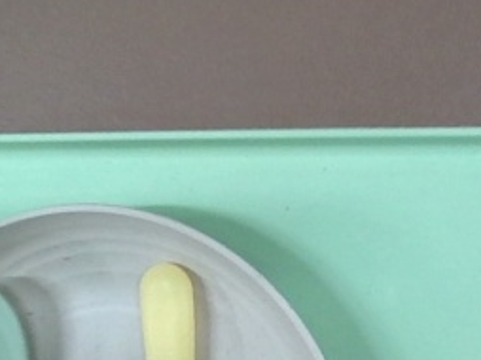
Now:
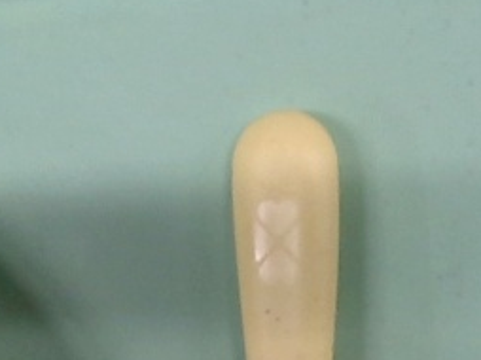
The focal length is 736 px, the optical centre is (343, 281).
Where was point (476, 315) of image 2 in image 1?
out of view
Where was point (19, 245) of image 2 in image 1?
[355, 290]
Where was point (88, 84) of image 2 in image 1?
[409, 206]
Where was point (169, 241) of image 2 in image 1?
[444, 296]
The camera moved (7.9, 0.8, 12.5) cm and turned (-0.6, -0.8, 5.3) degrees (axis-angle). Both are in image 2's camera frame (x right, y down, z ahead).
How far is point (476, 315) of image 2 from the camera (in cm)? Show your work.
In image 1: out of view, so can't triangulate
Depth ≈ 15.0 cm
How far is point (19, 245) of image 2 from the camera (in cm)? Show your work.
In image 1: (355, 290)
Lens distortion: small
With the camera's turn undone = (355, 290) rotated by (0.6, 0.8, -5.3) degrees = (366, 281)
Shift in x = 366 - 19 = 347 px
Pixels from centre = 366 - 343 = 23 px
Depth = (focal length * move right - pixels from centre * move ahead) / shift = (736 * 7.9 - 23 * 12.5) / 347 = (5814.4 - 287.5) / 347 = 5526.9 / 347 = 15.9 cm
